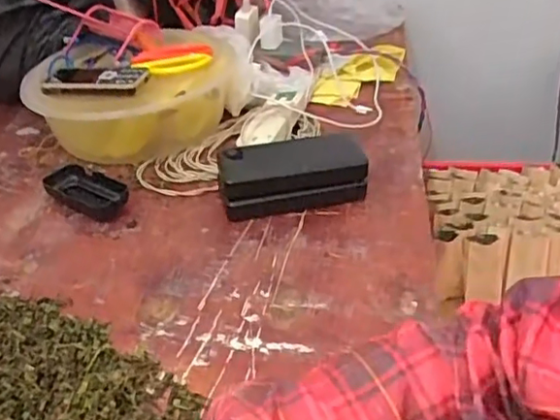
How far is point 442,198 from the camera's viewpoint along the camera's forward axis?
937 mm

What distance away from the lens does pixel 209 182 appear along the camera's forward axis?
0.681 m

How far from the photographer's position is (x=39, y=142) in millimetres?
781

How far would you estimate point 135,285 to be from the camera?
1.813 feet

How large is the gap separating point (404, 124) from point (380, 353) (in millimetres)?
463

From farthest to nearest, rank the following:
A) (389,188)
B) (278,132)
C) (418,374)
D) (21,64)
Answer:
(21,64), (278,132), (389,188), (418,374)

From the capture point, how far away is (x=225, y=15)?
1.040 m

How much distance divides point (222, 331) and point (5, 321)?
0.636ft

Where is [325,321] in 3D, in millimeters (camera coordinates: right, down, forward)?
(38, 95, 516)

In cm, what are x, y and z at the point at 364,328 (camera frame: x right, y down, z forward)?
(6.9, 9.9, 50.9)

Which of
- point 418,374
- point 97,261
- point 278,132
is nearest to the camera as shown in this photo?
point 418,374

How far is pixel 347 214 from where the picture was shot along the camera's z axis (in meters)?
0.631

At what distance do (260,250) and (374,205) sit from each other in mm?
137

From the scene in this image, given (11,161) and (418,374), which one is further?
(11,161)

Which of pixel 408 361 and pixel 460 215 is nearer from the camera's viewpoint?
pixel 408 361

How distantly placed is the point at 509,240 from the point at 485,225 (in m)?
0.036

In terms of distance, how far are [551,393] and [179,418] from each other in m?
0.248

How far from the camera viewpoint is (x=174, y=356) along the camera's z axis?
1.592ft

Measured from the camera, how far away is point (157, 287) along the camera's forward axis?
1.810 ft

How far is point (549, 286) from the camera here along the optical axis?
0.339 metres

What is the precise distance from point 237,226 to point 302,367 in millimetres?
194

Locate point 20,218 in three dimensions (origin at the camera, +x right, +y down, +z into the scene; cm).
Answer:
(-29.5, 1.0, 64.7)

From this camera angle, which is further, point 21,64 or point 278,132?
point 21,64
